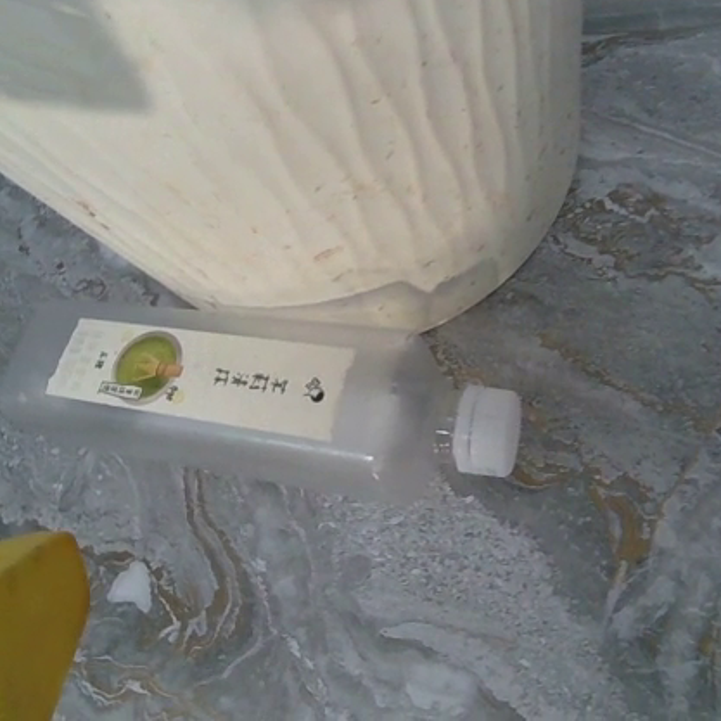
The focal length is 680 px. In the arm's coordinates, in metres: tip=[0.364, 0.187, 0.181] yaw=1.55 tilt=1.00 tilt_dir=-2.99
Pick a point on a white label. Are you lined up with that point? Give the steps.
White label: pixel (216, 384)
Where the gripper would land if lowered straight down: (549, 645)
Offset right in the image: about -0.100 m
Offset up in the image: about 0.083 m
Image right, in the arm's axes = (cos(yaw), sin(yaw)) = (cos(1.55), sin(1.55)) = (0.021, 1.000)
Image up, in the arm's axes = (-sin(yaw), cos(yaw)) = (-1.000, 0.021)
Move = offset right * image right + offset up * image up = -0.100 * (0.021, 1.000) + 0.083 * (-1.000, 0.021) = (-0.085, -0.098) m
Target = tip + move = (0.364, 0.187) + (-0.085, -0.098) = (0.279, 0.089) m
Distance to move = sqrt((-0.085)^2 + (-0.098)^2) = 0.130 m
Lined up (within 0.02 m)? 0.130 >= 0.02, so no
